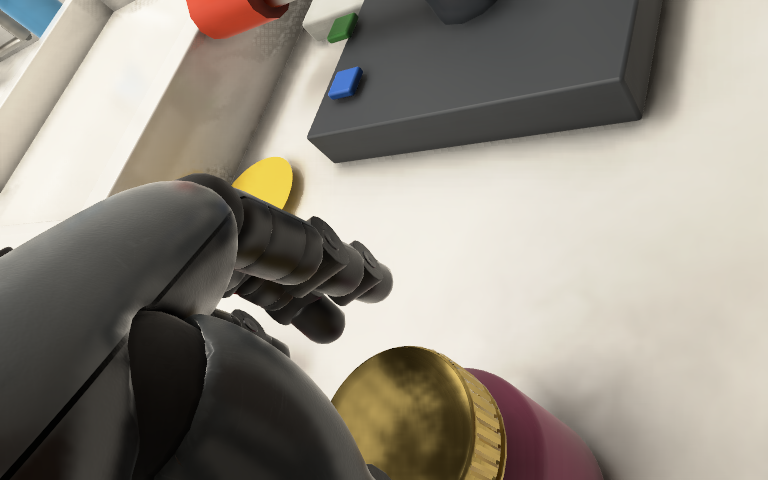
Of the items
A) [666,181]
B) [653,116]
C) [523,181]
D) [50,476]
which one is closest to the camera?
[50,476]

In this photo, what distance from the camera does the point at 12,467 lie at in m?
0.058

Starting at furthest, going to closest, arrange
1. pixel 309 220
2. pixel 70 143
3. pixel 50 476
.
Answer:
pixel 70 143, pixel 309 220, pixel 50 476

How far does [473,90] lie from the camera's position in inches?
12.54

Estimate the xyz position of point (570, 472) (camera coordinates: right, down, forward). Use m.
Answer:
(0.058, 0.072, 0.190)

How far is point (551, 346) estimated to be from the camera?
0.840 feet

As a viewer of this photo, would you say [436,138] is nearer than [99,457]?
No

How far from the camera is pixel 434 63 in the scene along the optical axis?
350 millimetres

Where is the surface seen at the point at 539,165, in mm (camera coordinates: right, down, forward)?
(78, -37, 308)

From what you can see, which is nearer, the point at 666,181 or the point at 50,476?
the point at 50,476

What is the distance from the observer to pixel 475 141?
1.111 ft

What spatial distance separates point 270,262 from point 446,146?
21.8cm

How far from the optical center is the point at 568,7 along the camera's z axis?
307 mm

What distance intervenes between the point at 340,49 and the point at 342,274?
1.130 feet

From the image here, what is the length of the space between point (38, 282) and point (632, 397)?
20.9cm

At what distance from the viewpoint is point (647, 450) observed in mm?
215

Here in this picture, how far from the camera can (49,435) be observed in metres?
0.062

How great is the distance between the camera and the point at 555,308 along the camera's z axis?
263 mm

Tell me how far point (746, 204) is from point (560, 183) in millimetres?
81

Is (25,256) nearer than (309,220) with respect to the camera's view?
Yes

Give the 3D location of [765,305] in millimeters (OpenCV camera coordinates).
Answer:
(134, 23, 216)

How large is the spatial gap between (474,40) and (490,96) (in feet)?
0.159

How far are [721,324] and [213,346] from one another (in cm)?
19.9
